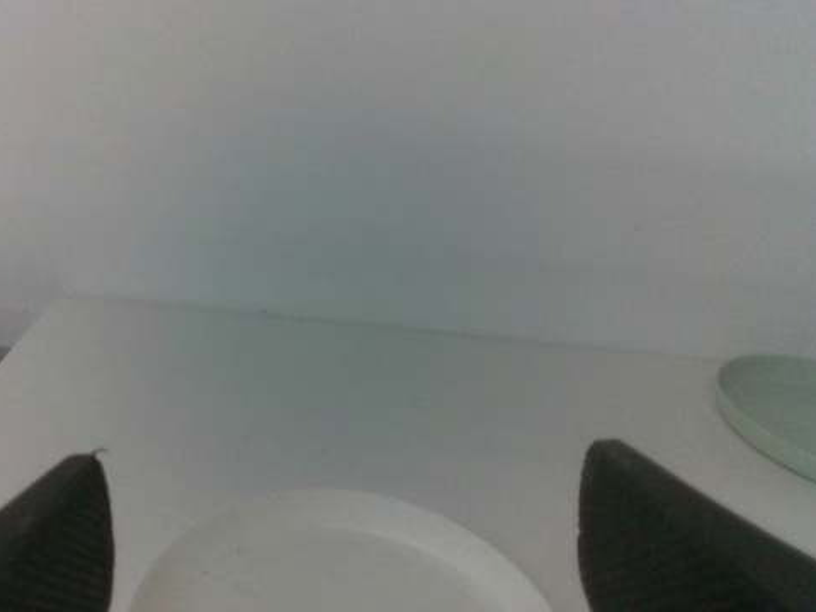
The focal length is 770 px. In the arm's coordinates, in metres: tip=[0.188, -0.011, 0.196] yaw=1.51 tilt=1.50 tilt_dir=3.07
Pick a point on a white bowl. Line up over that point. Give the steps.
White bowl: at (339, 553)
Where the gripper would land: below the picture
Offset right in the picture ≈ 0.035 m
Offset up in the picture ≈ 0.212 m
Picture right, in the arm's axes = (cos(yaw), sin(yaw)) = (cos(1.51), sin(1.51)) = (0.061, 0.998)
Picture up, in the arm's axes = (-sin(yaw), cos(yaw)) = (-0.998, 0.061)
Move = offset right × picture right + offset up × picture up = 0.035 × (0.061, 0.998) + 0.212 × (-0.998, 0.061) = (-0.209, 0.048) m
Target = tip + move = (0.188, -0.011) + (-0.209, 0.048) = (-0.021, 0.037) m
Length of the move = √((-0.209)² + 0.048²) = 0.214 m
Lined up to begin with (within 0.02 m)? 0.214 ≥ 0.02, so no
